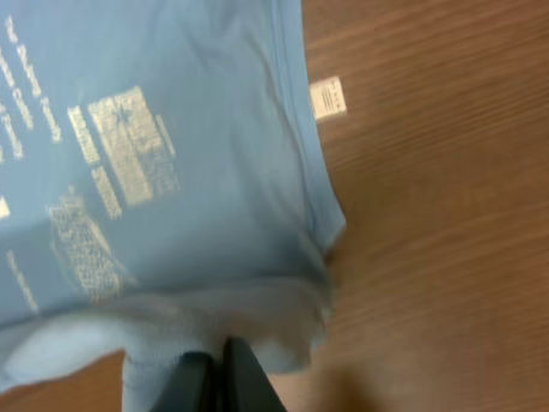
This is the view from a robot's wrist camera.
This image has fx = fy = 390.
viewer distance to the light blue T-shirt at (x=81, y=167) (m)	0.337
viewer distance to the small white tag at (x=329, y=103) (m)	0.294
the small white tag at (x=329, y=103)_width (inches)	0.9
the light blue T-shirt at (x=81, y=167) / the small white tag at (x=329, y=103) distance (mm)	212
